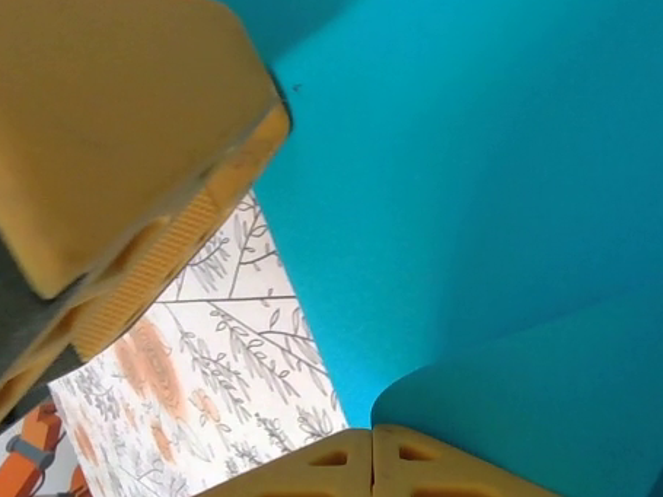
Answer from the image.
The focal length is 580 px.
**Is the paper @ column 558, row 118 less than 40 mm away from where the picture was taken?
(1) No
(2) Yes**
(1) No

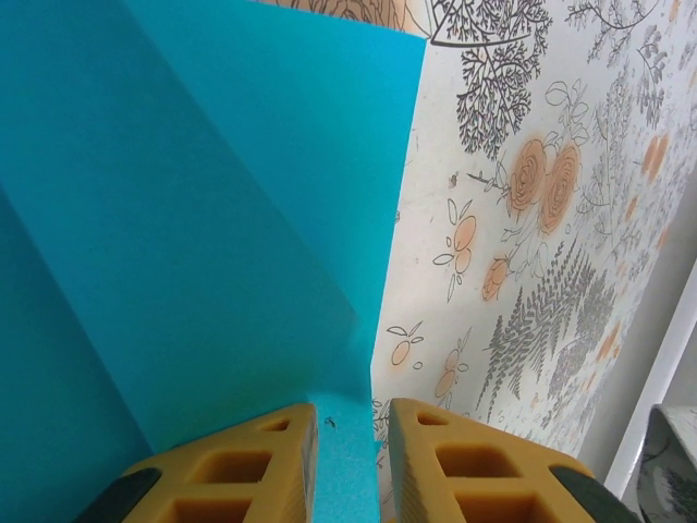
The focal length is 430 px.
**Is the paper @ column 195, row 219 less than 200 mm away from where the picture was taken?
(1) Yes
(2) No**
(1) Yes

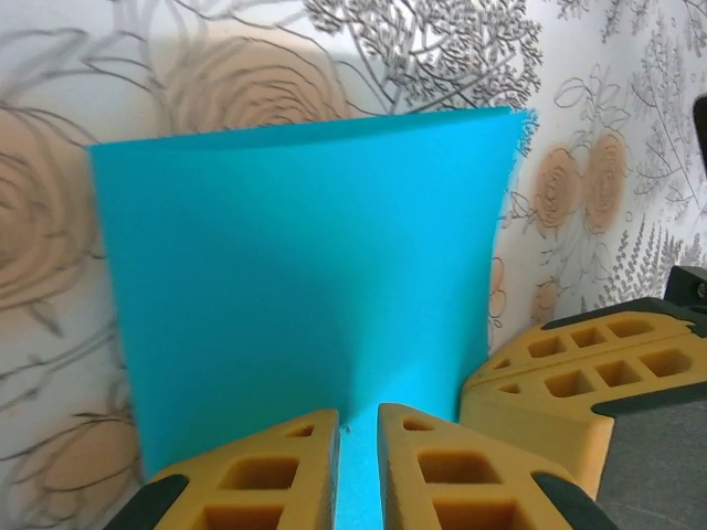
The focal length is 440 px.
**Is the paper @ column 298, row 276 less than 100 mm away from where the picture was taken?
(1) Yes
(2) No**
(1) Yes

